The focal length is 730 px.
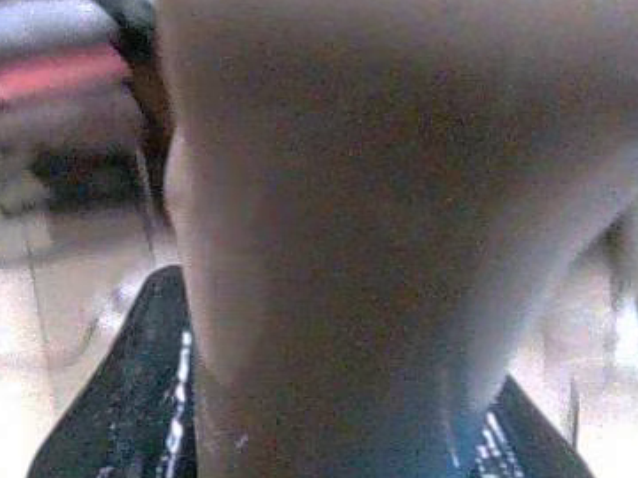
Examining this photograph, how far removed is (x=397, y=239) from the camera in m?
0.052

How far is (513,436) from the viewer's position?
2.52 inches

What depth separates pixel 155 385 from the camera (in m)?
0.063

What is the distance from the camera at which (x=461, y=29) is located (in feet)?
0.163

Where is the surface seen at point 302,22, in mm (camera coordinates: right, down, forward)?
(-1, -14, 48)

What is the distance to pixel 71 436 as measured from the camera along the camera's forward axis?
63 mm

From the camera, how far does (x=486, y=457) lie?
6.1 cm

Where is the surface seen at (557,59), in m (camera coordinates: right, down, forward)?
(0.016, -0.012, 0.053)

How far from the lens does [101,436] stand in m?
0.060

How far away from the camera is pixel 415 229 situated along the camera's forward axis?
0.170 ft

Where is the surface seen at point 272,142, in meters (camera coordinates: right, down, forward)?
(-0.003, -0.007, 0.051)

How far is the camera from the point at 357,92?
0.049 meters
